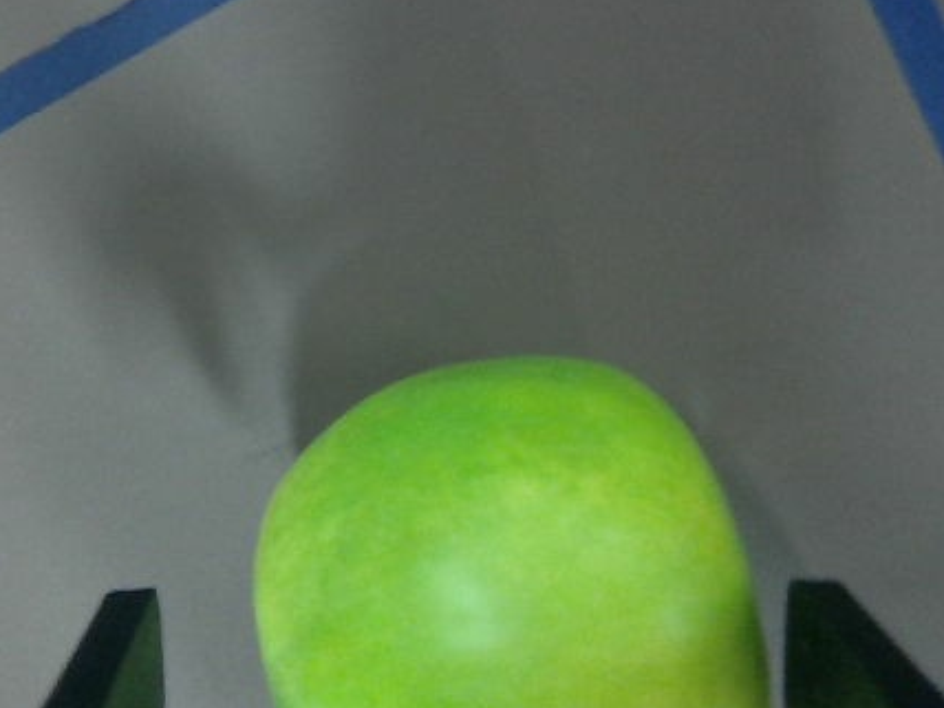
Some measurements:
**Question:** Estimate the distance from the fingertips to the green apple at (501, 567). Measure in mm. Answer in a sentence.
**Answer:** The distance from the fingertips to the green apple at (501, 567) is 16 mm.

